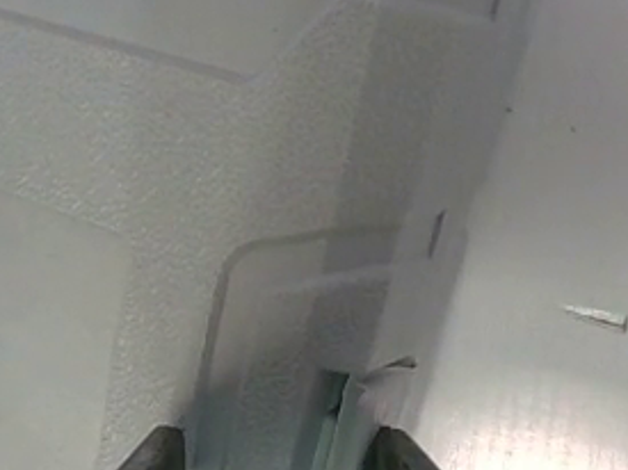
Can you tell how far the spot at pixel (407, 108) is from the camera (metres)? 0.129 m
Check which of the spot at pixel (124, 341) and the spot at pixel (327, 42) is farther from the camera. the spot at pixel (124, 341)
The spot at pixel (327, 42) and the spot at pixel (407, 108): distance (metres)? 0.014 m
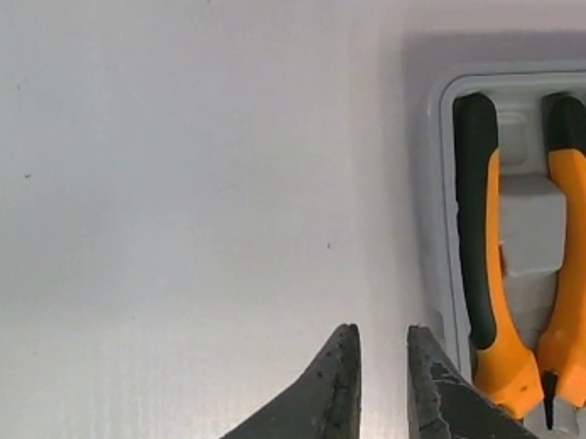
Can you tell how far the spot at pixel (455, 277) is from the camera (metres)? 0.206 m
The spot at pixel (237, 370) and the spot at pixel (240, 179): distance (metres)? 0.062 m
